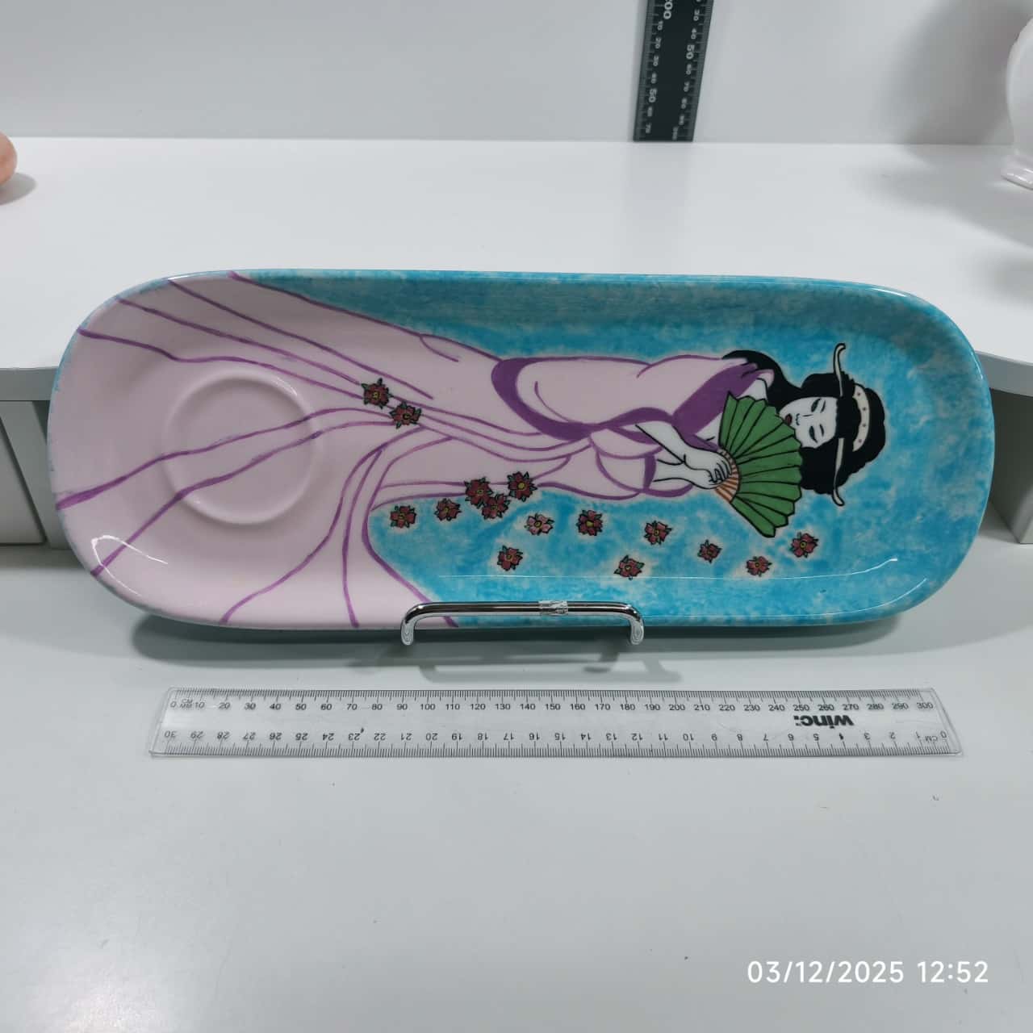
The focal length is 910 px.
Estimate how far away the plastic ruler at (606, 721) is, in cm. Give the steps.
Endpoints: (156, 721), (950, 721)
Real size ≈ 31.3 cm
Apparent size = 950 − 156 = 794 px
Distance from the camera = focal length × real size / apparent size = 910 × 31.3 / 794 = 35.9 cm
